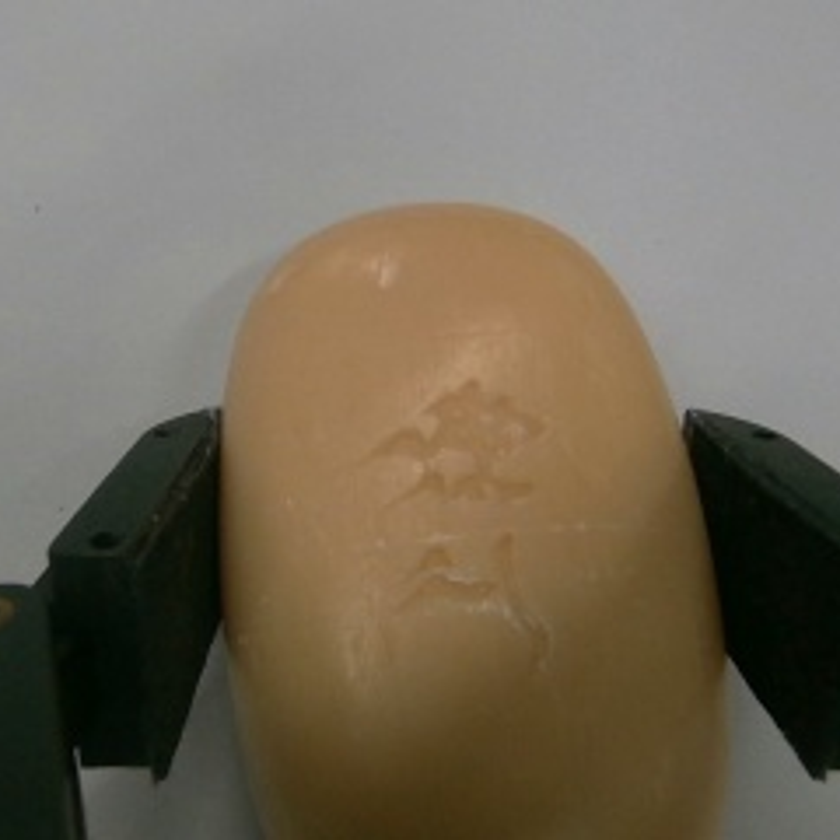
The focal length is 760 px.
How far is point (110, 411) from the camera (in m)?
0.12
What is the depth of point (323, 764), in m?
0.07
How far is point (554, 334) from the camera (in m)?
0.08
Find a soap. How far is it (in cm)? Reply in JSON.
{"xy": [474, 642], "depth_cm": 7.1}
